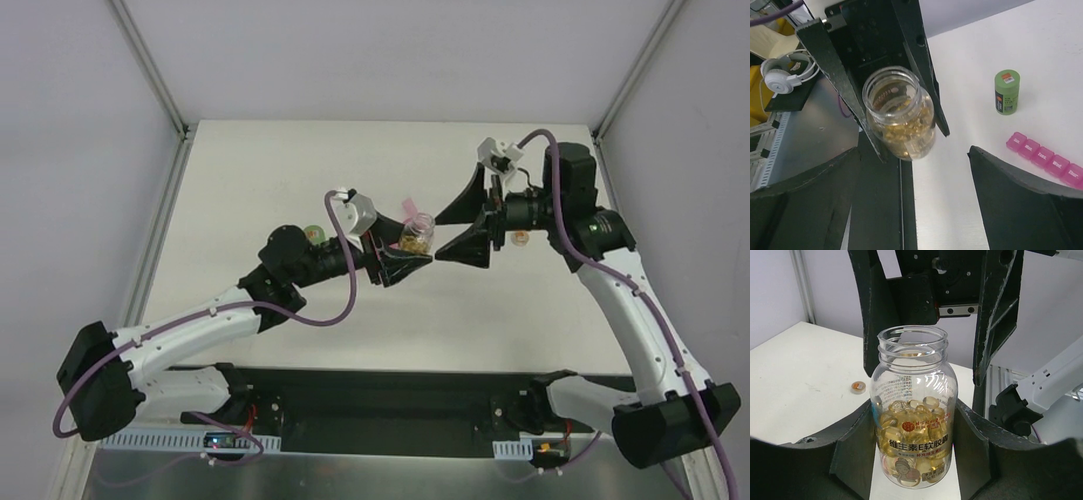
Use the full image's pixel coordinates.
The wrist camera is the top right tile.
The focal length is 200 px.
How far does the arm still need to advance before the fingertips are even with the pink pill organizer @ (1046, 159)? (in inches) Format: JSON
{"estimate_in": 4.8}

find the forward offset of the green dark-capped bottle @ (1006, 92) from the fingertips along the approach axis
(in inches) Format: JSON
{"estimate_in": 9.5}

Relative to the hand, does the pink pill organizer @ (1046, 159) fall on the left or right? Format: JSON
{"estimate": "right"}

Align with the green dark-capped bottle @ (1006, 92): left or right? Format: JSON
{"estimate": "right"}

